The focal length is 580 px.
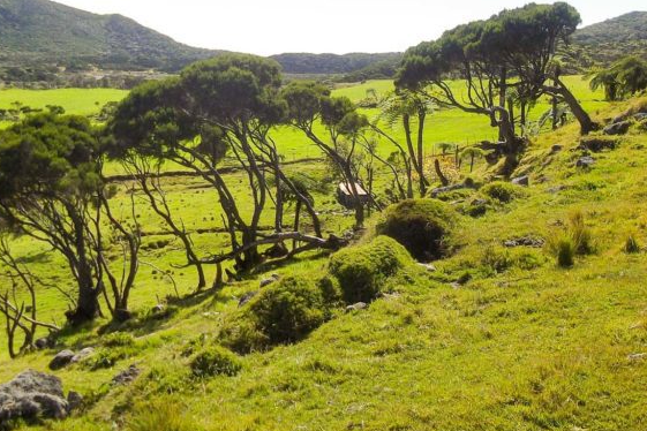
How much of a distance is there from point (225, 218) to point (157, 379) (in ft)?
116

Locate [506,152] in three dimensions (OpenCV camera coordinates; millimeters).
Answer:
(12180, -4229, 41046)

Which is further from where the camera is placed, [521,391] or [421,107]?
[421,107]

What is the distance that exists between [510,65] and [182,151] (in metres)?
23.4

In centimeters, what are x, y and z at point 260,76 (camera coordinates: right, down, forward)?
(-372, -791, 3303)

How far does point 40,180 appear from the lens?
25.4 m

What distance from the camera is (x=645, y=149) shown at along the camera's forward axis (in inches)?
1050

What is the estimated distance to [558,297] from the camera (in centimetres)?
1346

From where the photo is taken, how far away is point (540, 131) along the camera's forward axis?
54449 millimetres

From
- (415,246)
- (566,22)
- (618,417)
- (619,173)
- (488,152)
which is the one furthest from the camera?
(488,152)

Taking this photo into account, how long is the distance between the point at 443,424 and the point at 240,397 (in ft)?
13.1

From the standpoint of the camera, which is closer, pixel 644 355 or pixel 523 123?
pixel 644 355

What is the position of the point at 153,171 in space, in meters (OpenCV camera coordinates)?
(-21.25, -5.52, 70.57)

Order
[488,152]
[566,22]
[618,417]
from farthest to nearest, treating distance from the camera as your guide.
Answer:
1. [488,152]
2. [566,22]
3. [618,417]

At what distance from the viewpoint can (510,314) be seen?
13065 millimetres

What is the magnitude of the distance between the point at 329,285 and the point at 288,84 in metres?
25.3

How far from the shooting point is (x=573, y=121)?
5302 centimetres

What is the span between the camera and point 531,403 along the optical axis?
29.7 ft

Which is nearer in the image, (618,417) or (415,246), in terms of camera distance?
(618,417)

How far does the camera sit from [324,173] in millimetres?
59750

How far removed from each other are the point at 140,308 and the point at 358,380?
796 inches

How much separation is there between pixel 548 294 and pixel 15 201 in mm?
23023

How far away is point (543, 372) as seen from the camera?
992cm
